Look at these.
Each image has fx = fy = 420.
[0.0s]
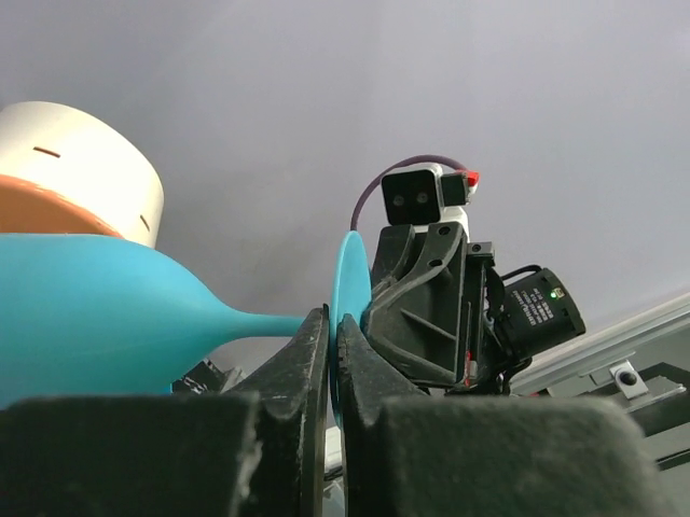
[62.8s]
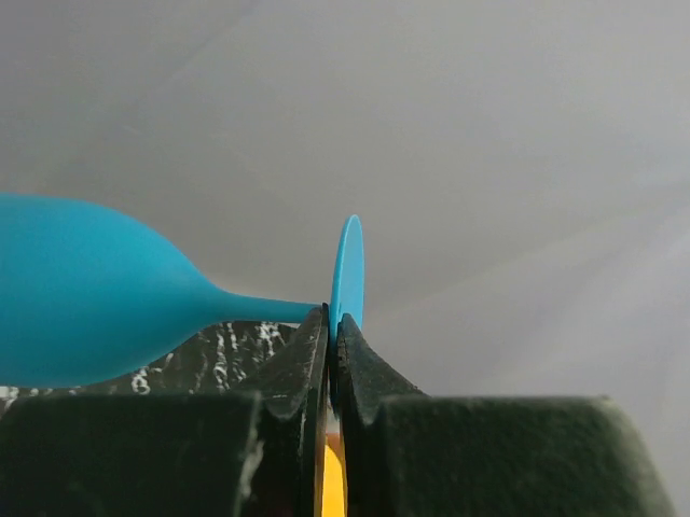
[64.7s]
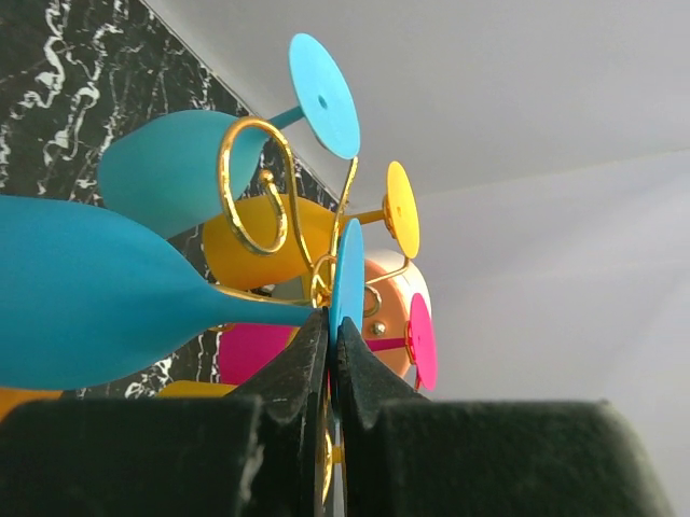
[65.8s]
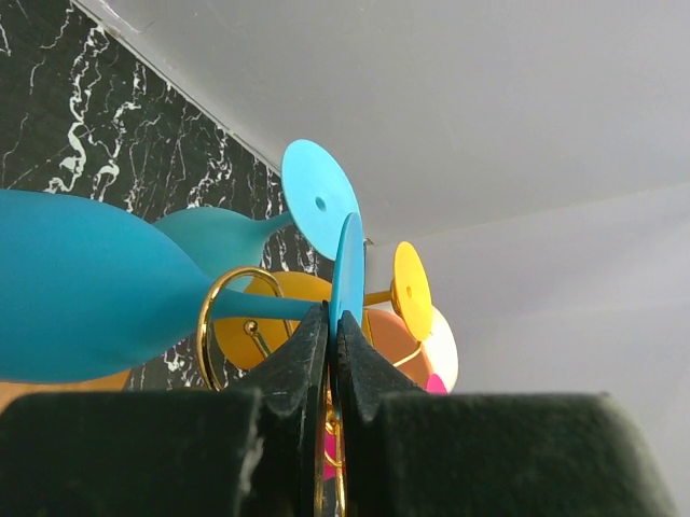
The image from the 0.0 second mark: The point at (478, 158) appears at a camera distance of 0.634 metres.
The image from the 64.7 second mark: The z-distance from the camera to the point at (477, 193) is 1.004 metres.
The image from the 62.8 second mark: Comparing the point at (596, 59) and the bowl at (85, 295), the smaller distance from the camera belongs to the bowl at (85, 295).
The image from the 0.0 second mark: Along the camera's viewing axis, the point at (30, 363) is 0.144 metres out.
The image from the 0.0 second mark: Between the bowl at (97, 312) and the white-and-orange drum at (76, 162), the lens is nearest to the bowl.
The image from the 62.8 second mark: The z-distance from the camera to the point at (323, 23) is 0.433 metres.
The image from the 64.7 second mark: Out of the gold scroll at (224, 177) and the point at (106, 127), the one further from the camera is the point at (106, 127).
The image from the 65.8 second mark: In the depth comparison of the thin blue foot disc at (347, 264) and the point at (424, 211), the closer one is the thin blue foot disc at (347, 264).
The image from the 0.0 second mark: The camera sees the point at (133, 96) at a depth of 0.680 metres.
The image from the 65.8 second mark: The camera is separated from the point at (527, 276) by 0.903 metres.
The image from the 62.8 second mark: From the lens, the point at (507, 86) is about 0.545 metres away.
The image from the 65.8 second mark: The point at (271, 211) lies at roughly 0.761 metres from the camera.
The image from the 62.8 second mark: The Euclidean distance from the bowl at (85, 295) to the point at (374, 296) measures 0.884 metres.
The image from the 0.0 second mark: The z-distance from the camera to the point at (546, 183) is 0.633 metres.
